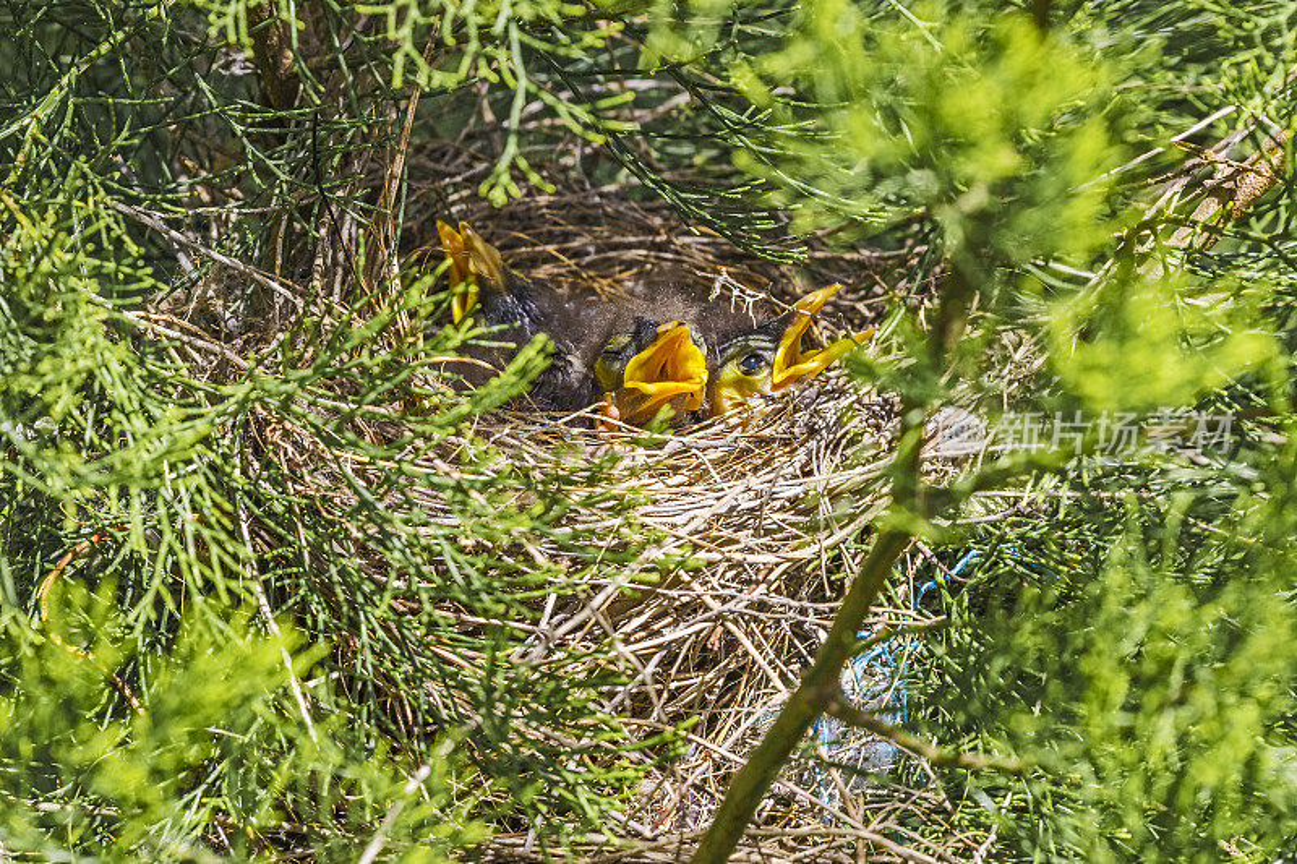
What's the actual width across the bird nest at (704,517)? Roughly is fine. 150 millimetres
Where along the depth axis is the bird nest at (704,517), counting from the camera? Roughly is fine. 294 millimetres
